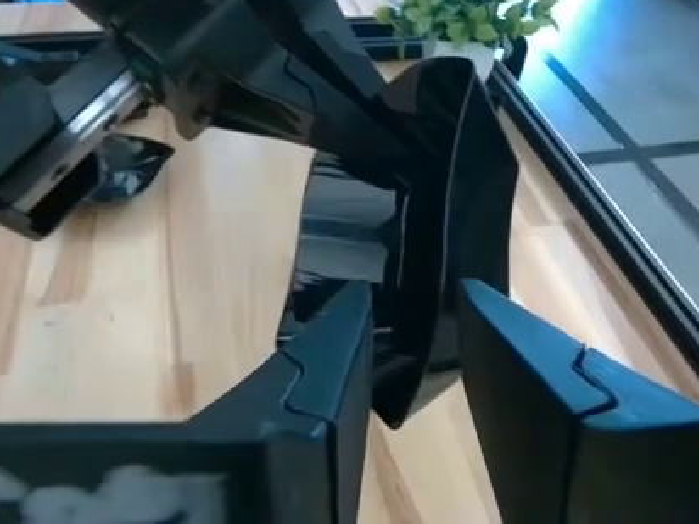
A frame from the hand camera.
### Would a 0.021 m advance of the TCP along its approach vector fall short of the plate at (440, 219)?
Yes.

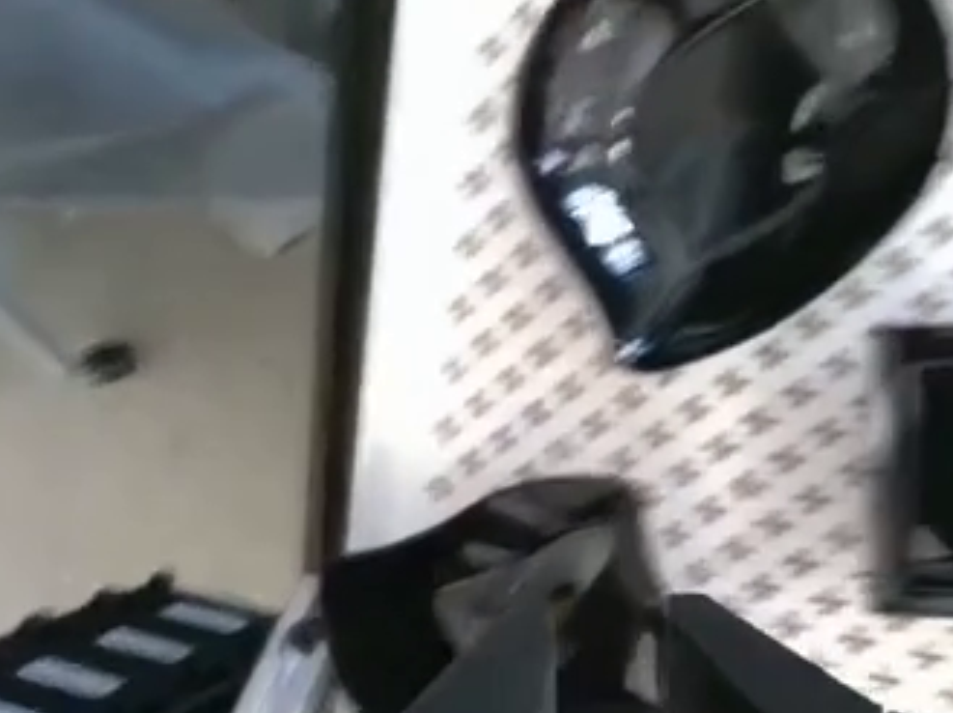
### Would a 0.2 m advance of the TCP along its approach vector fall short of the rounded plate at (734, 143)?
No.

